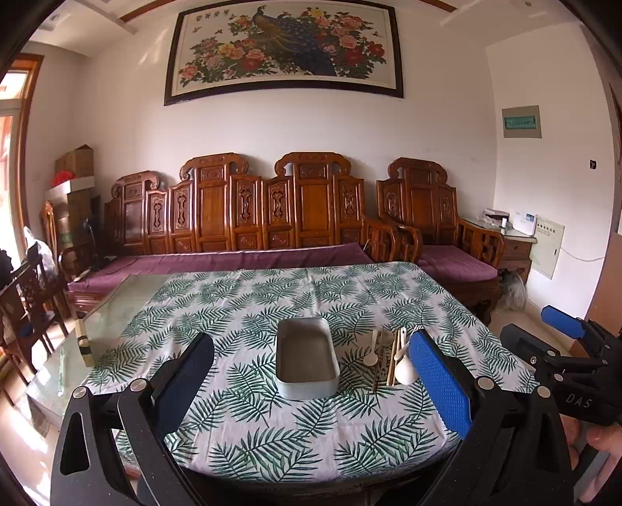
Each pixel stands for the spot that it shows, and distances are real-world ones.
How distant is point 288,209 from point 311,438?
1437mm

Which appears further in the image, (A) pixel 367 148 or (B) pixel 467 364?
(A) pixel 367 148

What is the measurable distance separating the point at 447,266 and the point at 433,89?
4.827ft

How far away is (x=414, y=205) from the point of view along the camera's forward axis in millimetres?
1670

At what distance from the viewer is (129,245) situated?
1526 millimetres

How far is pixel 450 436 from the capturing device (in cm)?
28.3

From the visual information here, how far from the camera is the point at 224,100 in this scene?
142.6 centimetres

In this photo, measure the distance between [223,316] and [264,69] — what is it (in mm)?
1665

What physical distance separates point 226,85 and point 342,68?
0.847 metres

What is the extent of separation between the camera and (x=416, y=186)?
165.4 cm

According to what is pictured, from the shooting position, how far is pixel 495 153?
1647mm

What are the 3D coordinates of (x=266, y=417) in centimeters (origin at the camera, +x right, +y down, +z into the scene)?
(-8.1, 29.6, 36.1)

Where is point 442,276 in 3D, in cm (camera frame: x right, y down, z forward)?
(70.4, 12.0, 115.5)

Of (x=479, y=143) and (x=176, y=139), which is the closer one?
(x=176, y=139)

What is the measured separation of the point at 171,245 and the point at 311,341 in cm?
145.7

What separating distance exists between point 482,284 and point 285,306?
1188 mm

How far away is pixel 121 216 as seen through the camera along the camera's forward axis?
1507mm

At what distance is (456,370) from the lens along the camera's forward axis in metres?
0.076

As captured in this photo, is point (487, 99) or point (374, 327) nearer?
point (374, 327)

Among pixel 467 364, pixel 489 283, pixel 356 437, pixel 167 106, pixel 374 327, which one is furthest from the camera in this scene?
pixel 167 106

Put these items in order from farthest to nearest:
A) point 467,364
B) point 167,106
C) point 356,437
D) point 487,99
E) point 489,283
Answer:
point 487,99 > point 167,106 > point 489,283 > point 467,364 > point 356,437

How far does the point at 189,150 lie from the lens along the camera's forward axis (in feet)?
4.949

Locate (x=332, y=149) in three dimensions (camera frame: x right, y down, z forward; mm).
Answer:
(148, -731, 1607)
